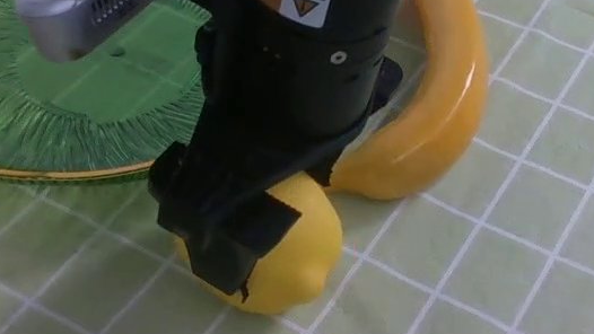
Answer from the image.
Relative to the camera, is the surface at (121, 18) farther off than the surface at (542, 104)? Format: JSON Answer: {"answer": false}
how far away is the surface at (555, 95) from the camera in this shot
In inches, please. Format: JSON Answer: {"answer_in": 22.7}
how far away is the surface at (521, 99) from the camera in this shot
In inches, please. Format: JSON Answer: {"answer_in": 22.6}
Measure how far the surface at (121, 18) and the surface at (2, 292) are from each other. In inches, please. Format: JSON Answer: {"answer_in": 6.9}
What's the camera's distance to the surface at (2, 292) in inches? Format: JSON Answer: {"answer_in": 19.4}
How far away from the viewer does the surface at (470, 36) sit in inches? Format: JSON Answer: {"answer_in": 21.0}
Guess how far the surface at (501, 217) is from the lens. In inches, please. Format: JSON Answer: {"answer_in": 20.4}
